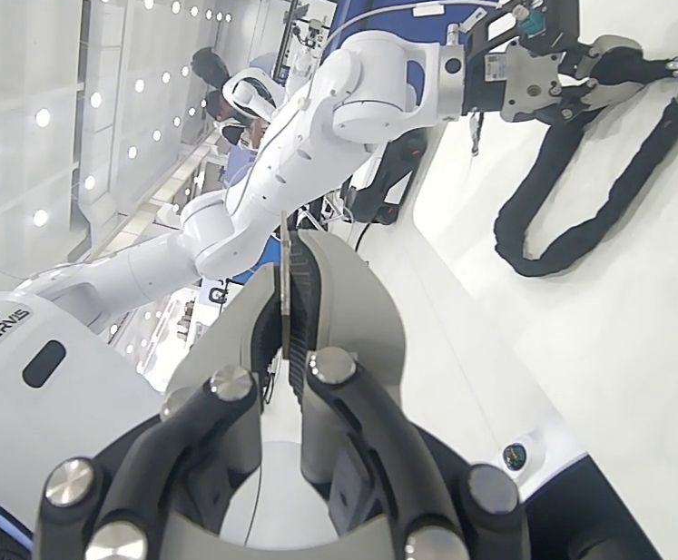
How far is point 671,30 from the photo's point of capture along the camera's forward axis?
415 millimetres

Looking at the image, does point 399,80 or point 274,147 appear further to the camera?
point 274,147

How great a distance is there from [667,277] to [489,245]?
0.799 feet

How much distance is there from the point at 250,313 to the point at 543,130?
1.852 ft

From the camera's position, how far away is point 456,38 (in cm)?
45.4

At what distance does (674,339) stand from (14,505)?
0.54 meters

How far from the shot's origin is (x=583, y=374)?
41.3 cm

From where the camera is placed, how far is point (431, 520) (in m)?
0.07

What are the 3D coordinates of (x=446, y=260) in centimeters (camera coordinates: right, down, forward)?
(16.1, -3.3, 68.4)

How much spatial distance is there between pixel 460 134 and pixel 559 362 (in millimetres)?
468

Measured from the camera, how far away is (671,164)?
15.21 inches

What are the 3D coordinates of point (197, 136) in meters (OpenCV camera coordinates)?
(-2.324, -2.466, 7.020)

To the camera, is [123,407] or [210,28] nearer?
[123,407]

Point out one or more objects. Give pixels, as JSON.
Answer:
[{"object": "key", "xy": [286, 289]}]

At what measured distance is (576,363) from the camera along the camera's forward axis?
42.2 centimetres

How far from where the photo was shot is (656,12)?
1.423ft

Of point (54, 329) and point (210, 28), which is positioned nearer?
point (54, 329)

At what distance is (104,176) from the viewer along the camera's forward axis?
5607mm
